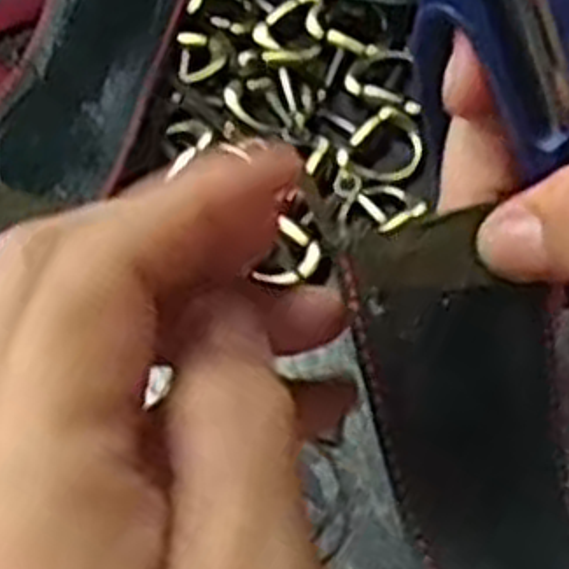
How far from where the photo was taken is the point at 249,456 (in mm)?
180

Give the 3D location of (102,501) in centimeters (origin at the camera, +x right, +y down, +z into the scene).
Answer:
(-2.5, 3.0, 16.8)

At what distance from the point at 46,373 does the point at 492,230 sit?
0.09m

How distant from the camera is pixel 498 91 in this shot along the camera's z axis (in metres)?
0.23

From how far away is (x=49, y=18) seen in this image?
33.9 cm

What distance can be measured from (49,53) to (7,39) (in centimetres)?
1.4

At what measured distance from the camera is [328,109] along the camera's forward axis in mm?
347

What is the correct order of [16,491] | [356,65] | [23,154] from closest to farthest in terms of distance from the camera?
[16,491] → [23,154] → [356,65]

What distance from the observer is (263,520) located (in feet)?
0.58

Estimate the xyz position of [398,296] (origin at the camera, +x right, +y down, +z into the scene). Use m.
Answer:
(0.021, 0.002, 0.226)

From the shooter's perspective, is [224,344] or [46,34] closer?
[224,344]

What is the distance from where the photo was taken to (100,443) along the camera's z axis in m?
0.17

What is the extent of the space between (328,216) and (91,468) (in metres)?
0.16

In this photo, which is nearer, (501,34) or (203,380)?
(203,380)

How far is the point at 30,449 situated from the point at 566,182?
10.2 centimetres

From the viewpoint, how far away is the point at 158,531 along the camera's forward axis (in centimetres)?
17.4

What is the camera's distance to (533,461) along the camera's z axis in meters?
0.23

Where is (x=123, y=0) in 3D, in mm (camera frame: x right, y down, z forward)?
(-45, -80, 348)

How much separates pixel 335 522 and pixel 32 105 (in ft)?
0.45

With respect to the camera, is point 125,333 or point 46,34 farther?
point 46,34

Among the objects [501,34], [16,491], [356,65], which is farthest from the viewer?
[356,65]

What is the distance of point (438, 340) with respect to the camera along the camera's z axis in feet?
0.74
